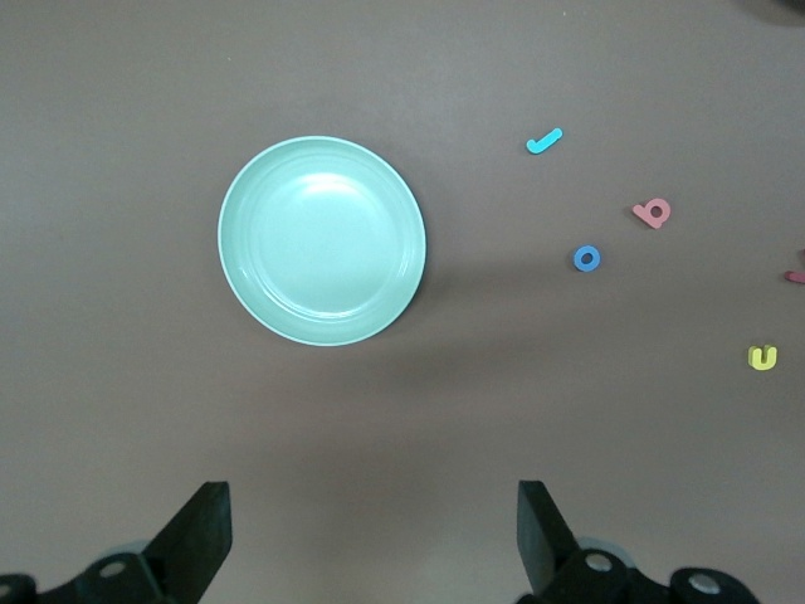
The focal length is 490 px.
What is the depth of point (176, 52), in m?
0.445
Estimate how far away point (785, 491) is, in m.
0.524
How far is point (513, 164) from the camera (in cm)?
45.6
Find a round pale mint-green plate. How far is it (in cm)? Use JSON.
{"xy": [322, 229], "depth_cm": 47.4}
